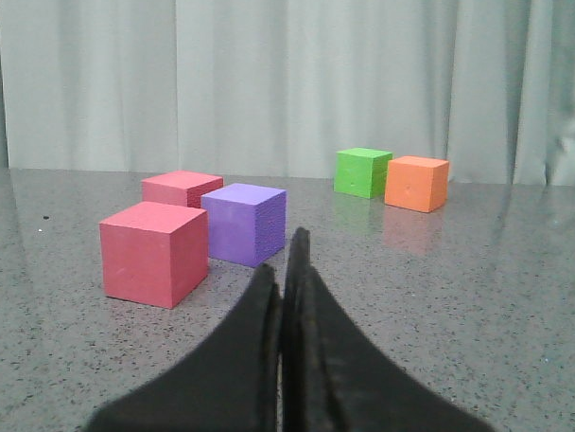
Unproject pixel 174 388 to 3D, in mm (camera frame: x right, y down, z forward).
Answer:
(-15, 23, 65)

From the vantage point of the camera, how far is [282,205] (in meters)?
0.453

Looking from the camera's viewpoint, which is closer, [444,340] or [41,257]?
[444,340]

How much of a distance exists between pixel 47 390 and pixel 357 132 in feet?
1.922

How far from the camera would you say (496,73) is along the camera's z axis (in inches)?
27.45

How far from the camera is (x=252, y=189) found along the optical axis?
45.3 cm

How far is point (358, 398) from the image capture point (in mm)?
65

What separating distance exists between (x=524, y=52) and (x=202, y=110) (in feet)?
1.656

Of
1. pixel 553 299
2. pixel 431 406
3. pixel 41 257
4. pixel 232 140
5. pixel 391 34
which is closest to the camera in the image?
pixel 431 406

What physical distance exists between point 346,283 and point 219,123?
438 millimetres

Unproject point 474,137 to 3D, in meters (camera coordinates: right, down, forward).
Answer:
(0.296, -0.124, 0.731)

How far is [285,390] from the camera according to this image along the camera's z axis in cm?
10.1

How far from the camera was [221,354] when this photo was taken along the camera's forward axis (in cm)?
7.7

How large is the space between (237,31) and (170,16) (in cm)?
10.5

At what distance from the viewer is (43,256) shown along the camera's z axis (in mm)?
442

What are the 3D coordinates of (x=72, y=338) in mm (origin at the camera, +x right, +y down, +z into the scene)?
(-142, 81, 315)

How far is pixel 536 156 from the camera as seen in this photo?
0.741 metres

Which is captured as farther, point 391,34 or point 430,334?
point 391,34

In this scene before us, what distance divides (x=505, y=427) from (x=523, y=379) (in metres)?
0.048

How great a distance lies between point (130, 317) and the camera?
34.1 centimetres

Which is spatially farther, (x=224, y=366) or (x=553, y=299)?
(x=553, y=299)

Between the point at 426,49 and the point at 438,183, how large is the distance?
0.239m

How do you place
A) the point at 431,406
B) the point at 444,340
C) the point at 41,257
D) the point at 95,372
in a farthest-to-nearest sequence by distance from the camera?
the point at 41,257, the point at 444,340, the point at 95,372, the point at 431,406
